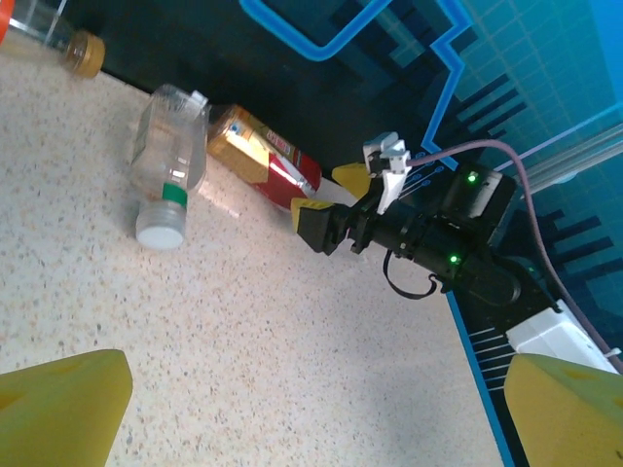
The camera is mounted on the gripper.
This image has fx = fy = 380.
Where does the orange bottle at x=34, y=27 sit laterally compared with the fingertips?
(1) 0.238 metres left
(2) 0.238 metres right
1
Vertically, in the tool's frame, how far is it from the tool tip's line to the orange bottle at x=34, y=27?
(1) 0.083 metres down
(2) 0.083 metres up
2
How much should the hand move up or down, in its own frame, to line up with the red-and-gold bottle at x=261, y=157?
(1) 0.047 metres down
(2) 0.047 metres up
1
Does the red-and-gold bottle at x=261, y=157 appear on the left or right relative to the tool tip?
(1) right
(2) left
2
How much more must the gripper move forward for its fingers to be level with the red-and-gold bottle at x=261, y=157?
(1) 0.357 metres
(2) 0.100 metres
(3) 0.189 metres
1
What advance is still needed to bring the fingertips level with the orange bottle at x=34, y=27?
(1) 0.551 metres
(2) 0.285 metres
2
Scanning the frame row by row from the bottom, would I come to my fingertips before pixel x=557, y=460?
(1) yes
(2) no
2
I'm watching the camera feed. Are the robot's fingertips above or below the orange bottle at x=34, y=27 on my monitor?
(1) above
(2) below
2
